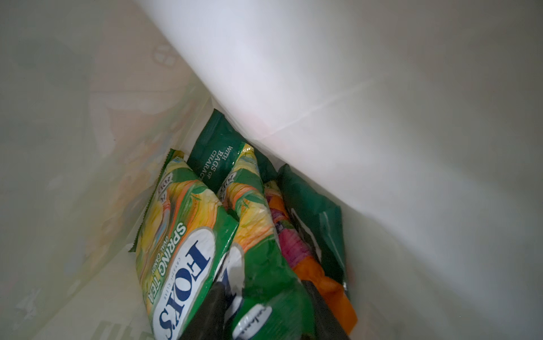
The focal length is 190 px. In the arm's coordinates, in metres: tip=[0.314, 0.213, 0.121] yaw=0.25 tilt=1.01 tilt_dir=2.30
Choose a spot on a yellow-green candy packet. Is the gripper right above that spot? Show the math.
Yellow-green candy packet: pixel (181, 250)
Where the gripper would land: (259, 292)
Error right in the picture ≈ -0.063 m
Error up in the picture ≈ 0.020 m
Picture right, in the arm's axes = (cos(yaw), sin(yaw)) = (cos(0.25), sin(0.25)) = (0.969, 0.247)
Picture up, in the arm's axes = (-sin(yaw), cos(yaw)) = (-0.247, 0.969)
Move = error right × picture right + error up × picture up = -0.063 × (0.969, 0.247) + 0.020 × (-0.247, 0.969) = (-0.066, 0.004) m
Target = tip + move = (0.314, 0.213) + (-0.066, 0.004) = (0.248, 0.217) m
Distance to move = √((-0.066)² + 0.004²) = 0.066 m
Lined up (within 0.02 m)? 0.066 ≥ 0.02, so no
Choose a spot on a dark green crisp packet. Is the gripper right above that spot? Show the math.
Dark green crisp packet: pixel (217, 153)
Where the gripper would land: (259, 292)
Error right in the picture ≈ -0.088 m
Error up in the picture ≈ 0.120 m
Picture right, in the arm's axes = (cos(yaw), sin(yaw)) = (cos(0.25), sin(0.25)) = (0.969, 0.247)
Picture up, in the arm's axes = (-sin(yaw), cos(yaw)) = (-0.247, 0.969)
Move = error right × picture right + error up × picture up = -0.088 × (0.969, 0.247) + 0.120 × (-0.247, 0.969) = (-0.115, 0.095) m
Target = tip + move = (0.314, 0.213) + (-0.115, 0.095) = (0.199, 0.308) m
Distance to move = √((-0.115)² + 0.095²) = 0.149 m
Lined up (within 0.02 m)? 0.149 ≥ 0.02, so no
